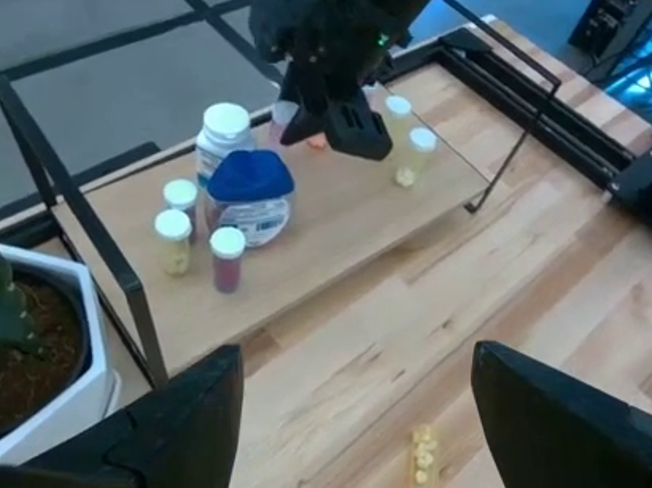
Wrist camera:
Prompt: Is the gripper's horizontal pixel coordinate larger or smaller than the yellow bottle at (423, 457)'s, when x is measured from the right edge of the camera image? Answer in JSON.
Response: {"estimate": "larger"}

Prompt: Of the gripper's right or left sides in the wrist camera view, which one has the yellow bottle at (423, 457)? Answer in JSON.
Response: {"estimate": "right"}

